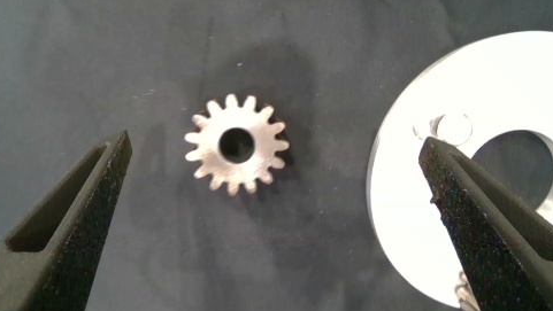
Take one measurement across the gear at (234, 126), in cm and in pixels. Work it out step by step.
Actual size ≈ 3.8 cm
Edges: (231, 94), (241, 184)
Size in pixels = √((241 - 231)² + (184 - 94)²) = 91 px
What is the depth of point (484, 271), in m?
0.090
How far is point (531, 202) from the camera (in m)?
0.187
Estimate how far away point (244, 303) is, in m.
0.197
